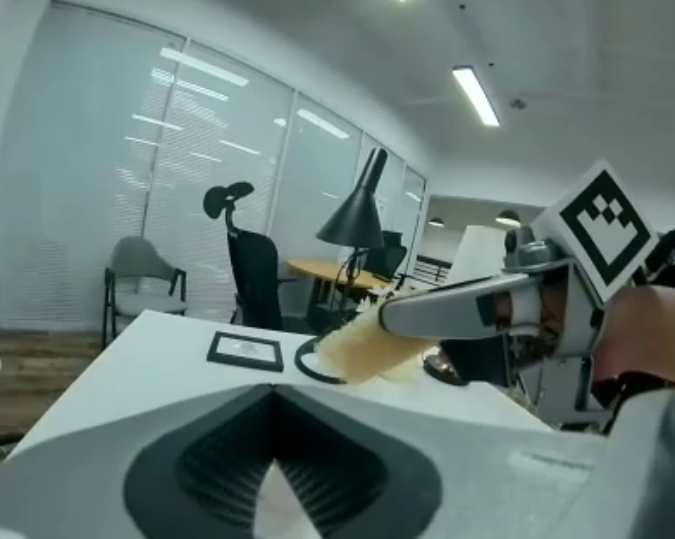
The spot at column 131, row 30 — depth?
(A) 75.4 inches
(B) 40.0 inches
(B)
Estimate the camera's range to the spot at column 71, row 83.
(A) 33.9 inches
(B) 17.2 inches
(A)
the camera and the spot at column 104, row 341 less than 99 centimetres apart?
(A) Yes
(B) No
(B)
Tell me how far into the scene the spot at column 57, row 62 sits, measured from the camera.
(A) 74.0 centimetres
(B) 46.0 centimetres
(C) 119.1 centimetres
(A)
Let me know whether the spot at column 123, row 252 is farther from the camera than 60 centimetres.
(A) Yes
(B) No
(A)
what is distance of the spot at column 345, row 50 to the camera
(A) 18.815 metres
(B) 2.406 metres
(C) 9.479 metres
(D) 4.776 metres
(B)
